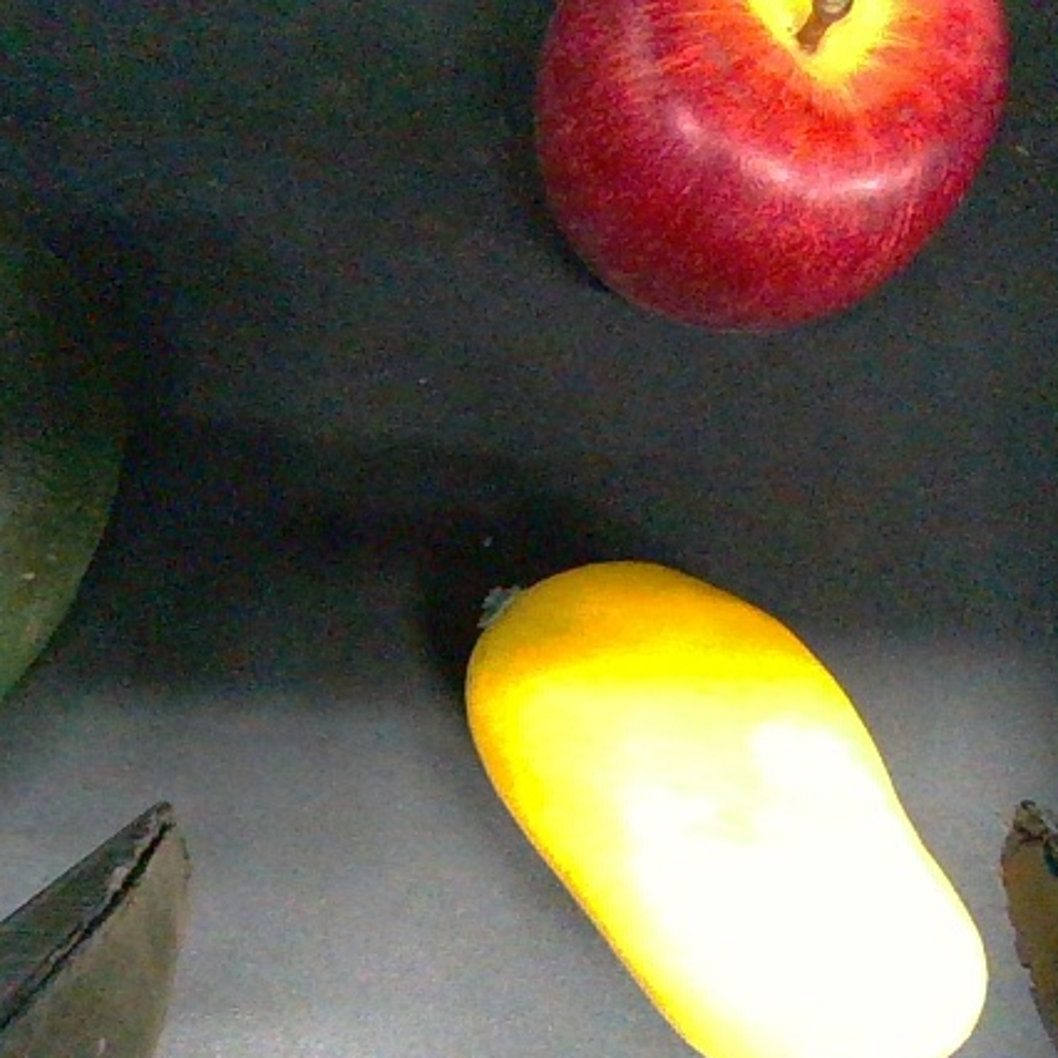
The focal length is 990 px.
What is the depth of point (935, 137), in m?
0.154
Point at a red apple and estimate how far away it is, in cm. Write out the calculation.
Pixel: (751, 160)
Endpoints: (540, 165), (979, 165)
Apparent span = 979 − 540 = 439 px
True span ≈ 7.3 cm
Distance from the camera = focal length × true span / apparent span = 990 × 7.3 / 439 = 16.5 cm
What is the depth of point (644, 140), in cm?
15.6
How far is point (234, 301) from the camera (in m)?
0.191
